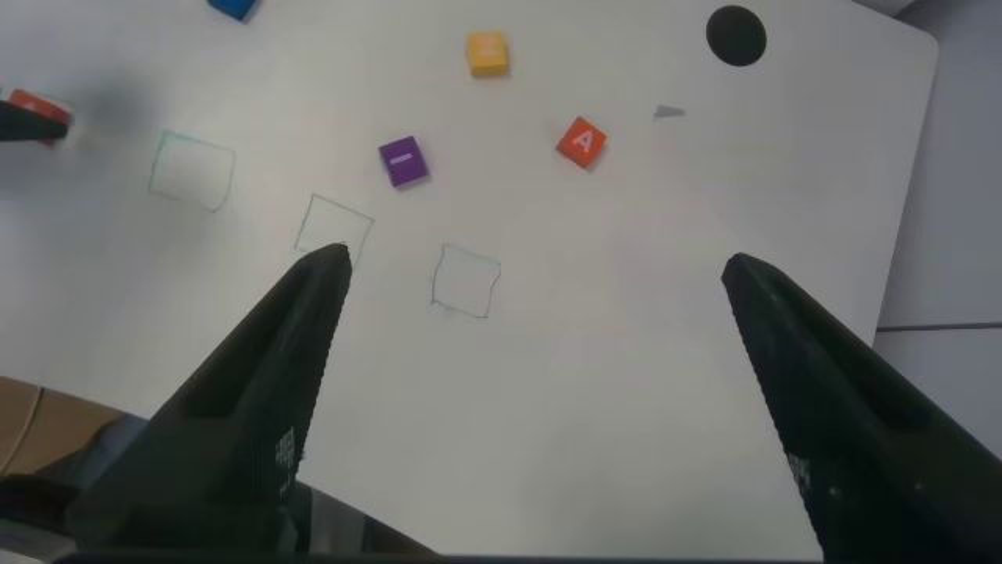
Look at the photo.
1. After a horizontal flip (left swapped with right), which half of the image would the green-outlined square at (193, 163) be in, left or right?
Right
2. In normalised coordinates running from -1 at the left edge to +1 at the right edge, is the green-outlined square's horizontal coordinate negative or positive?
Negative
